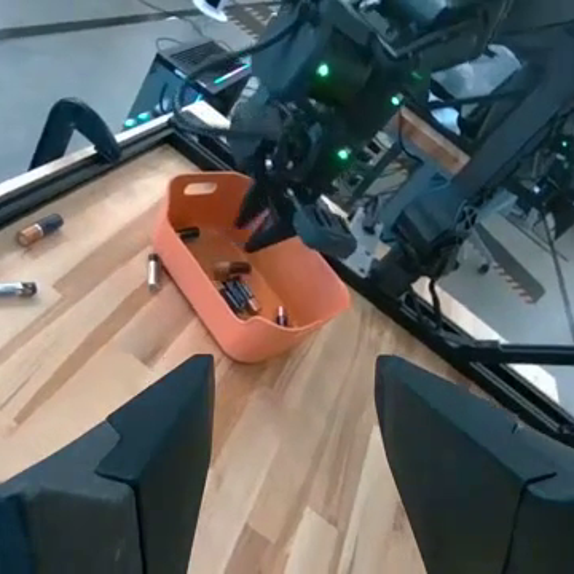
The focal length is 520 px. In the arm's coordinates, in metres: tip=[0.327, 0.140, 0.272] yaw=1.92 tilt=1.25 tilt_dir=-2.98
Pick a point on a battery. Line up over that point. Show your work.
Battery: pixel (23, 289)
Going straight down, the gripper lands: below the picture
Error right in the picture ≈ -0.087 m
Error up in the picture ≈ 0.252 m
Picture right, in the arm's axes = (cos(yaw), sin(yaw)) = (cos(1.92), sin(1.92)) = (-0.342, 0.940)
Picture up, in the arm's axes = (-sin(yaw), cos(yaw)) = (-0.940, -0.342)
Move = error right × picture right + error up × picture up = -0.087 × (-0.342, 0.940) + 0.252 × (-0.940, -0.342) = (-0.207, -0.168) m
Target = tip + move = (0.327, 0.140) + (-0.207, -0.168) = (0.120, -0.028) m
Distance to move = √((-0.207)² + (-0.168)²) = 0.267 m
Lined up to begin with (within 0.02 m)? 0.267 ≥ 0.02, so no
